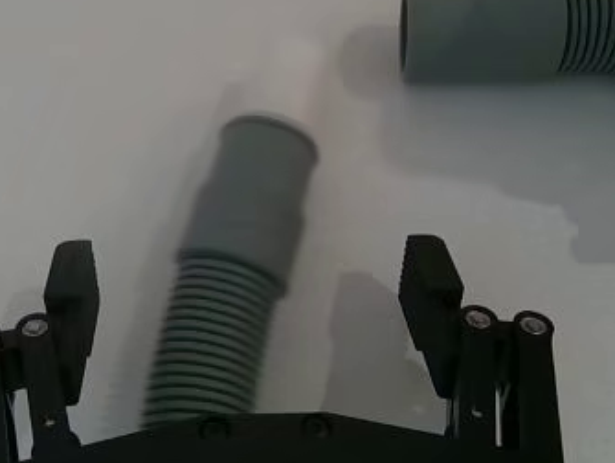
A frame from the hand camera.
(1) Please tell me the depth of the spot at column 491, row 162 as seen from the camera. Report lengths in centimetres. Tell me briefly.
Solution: Roughly 19.4 centimetres from the viewpoint.
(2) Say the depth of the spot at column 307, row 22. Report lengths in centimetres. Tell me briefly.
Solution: 21.3 centimetres from the camera.
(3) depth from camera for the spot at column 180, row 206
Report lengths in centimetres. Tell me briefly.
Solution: I'd estimate 19.1 centimetres.
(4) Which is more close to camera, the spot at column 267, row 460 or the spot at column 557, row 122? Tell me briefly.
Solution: The closer one is the spot at column 267, row 460.
